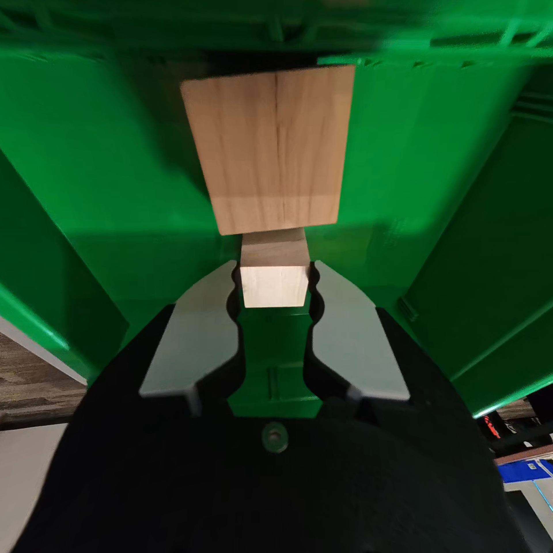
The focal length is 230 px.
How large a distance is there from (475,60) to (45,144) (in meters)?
0.197

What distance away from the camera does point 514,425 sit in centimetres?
373.5

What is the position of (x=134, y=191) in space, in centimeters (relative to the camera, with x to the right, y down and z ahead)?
(-8.1, -4.8, 13.2)

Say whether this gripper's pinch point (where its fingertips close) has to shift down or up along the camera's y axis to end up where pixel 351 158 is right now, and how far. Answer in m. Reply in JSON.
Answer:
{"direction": "up", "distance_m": 0.060}

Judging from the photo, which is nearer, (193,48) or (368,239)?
(193,48)

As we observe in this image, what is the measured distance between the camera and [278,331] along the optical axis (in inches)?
8.43

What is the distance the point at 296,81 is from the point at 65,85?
0.104 meters

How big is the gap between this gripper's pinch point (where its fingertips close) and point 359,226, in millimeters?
68

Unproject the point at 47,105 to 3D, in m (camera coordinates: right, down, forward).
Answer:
(-0.101, -0.076, 0.103)

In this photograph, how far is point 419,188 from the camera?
0.147 metres

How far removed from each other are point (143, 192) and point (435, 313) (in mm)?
227

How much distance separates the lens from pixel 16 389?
1724mm

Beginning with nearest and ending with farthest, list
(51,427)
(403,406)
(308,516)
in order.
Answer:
(308,516), (403,406), (51,427)

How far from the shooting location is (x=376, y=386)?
0.065 metres

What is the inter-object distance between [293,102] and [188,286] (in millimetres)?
153

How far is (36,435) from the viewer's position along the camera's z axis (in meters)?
2.057

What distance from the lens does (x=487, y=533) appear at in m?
0.040

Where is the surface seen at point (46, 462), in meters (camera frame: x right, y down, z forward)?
(-1.909, 1.544, 1.926)

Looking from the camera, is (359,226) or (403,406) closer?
(403,406)

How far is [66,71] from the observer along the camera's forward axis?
0.096 metres

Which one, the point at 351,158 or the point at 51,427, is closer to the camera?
the point at 351,158

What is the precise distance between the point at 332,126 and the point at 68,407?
296.0 cm

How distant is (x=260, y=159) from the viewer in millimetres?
80

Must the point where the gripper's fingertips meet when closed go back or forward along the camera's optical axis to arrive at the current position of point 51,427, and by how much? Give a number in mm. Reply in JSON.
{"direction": "forward", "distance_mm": 1969}

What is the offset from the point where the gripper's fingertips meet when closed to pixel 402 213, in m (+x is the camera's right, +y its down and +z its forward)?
(0.087, -0.036, 0.014)

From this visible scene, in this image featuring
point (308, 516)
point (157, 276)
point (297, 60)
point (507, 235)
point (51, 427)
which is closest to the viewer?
point (308, 516)

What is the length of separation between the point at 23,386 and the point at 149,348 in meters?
2.546
